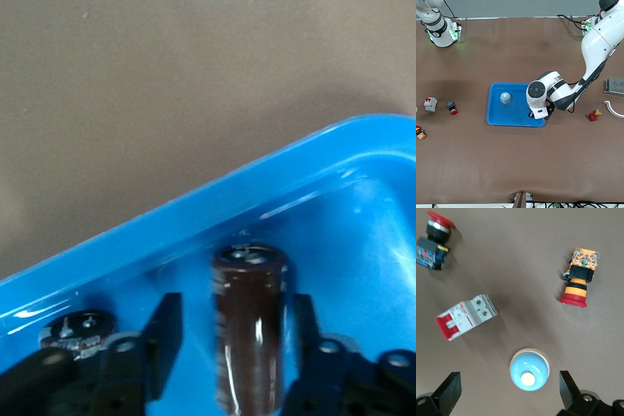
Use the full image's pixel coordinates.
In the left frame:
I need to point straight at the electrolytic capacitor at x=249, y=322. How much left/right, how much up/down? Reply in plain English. Aligning the claw with the electrolytic capacitor at x=249, y=322 in the tool frame takes 0.7 cm to the right and 1.7 cm up.
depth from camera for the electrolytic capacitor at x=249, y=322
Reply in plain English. The electrolytic capacitor at x=249, y=322 is at a depth of 13.1 cm.
